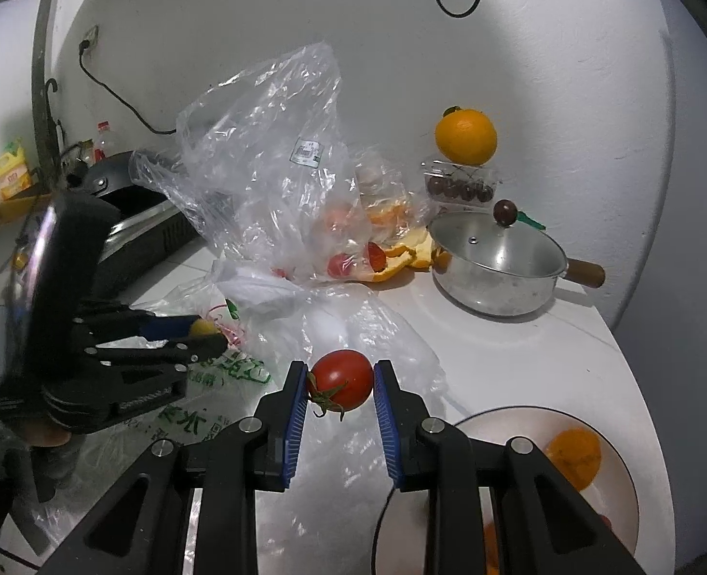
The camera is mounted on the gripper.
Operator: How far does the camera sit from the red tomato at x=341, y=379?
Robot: 10.8 centimeters
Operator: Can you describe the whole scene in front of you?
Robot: I'm looking at a white table against a pale wall, cluttered with clear plastic bags, a lidded metal pot and a dark-rimmed plate with orange items on it. My gripper is holding a small red tomato, and another black gripper is at the left. An orange fruit sits on a clear container of dark round items behind the pot.
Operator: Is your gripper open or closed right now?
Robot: Partly open, gripping something
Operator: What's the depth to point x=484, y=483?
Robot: 6.3 centimeters
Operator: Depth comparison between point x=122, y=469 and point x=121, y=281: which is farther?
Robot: point x=121, y=281
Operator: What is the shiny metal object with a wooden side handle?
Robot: A cooking pot
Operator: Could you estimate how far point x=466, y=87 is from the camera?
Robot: 41.7 centimeters
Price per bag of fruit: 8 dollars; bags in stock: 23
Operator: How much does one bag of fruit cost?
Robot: One bag of fruit costs 8 dollars.
